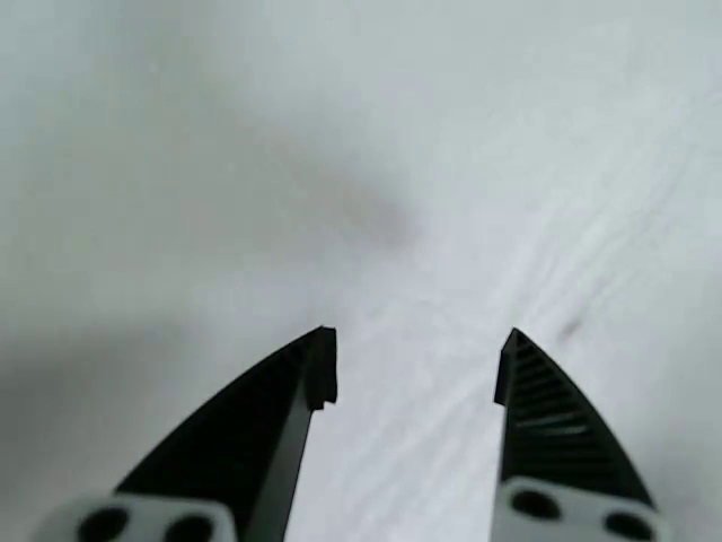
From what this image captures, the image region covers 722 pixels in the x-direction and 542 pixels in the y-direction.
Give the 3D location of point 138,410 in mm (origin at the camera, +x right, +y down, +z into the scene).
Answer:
(-70, 44, 162)

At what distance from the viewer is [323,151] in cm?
17.3

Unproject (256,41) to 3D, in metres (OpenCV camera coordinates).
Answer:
(-0.036, -0.079, 0.176)

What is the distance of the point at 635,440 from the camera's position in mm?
169

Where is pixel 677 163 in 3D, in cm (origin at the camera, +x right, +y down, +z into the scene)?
(11.1, -3.8, 18.0)

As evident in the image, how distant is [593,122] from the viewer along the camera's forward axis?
0.179 m

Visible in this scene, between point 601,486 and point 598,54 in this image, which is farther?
point 598,54

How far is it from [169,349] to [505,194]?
0.403 feet

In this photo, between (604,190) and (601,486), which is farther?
(604,190)

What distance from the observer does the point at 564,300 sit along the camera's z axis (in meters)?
0.172

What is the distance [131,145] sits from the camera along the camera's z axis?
170 millimetres

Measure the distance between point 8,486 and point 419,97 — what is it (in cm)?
18.2

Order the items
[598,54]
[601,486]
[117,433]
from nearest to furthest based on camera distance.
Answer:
1. [601,486]
2. [117,433]
3. [598,54]

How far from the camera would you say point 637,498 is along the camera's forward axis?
77 mm

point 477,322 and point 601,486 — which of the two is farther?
point 477,322

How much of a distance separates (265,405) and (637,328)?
0.133m

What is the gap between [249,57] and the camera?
175 millimetres

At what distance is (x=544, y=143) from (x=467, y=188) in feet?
0.104

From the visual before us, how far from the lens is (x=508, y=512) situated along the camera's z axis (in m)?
0.073

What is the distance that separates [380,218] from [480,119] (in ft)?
0.162

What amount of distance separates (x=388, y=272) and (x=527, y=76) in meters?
0.085

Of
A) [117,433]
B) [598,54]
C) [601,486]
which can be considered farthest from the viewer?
[598,54]

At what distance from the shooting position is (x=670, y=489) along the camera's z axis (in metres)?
0.168
